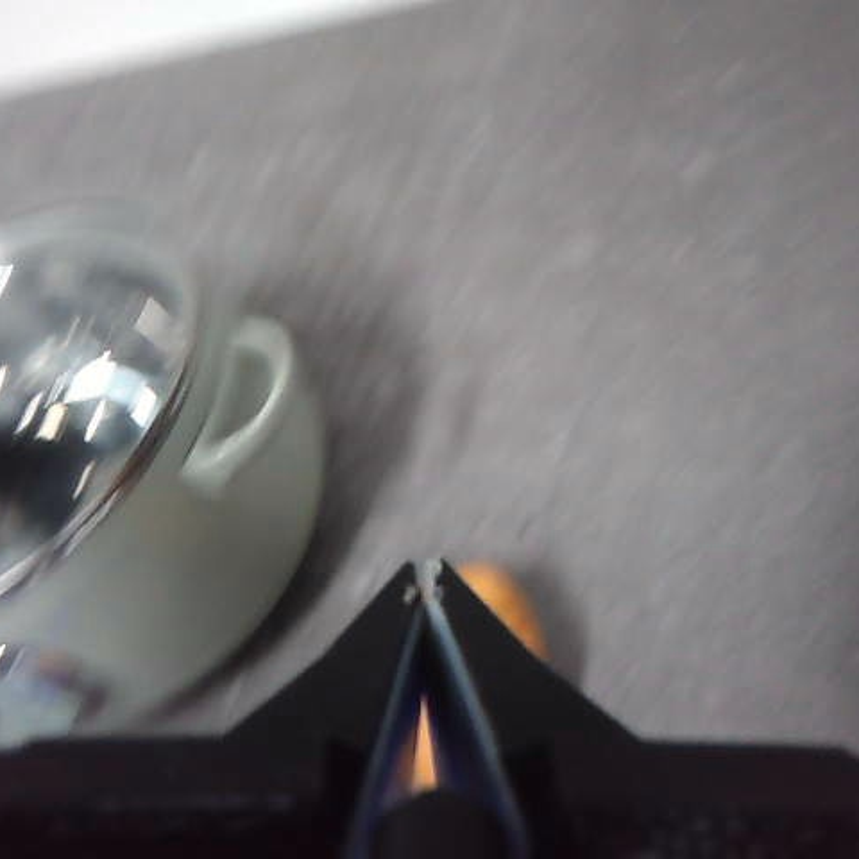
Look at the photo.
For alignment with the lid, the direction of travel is left.
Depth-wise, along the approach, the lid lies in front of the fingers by 26.5 cm.
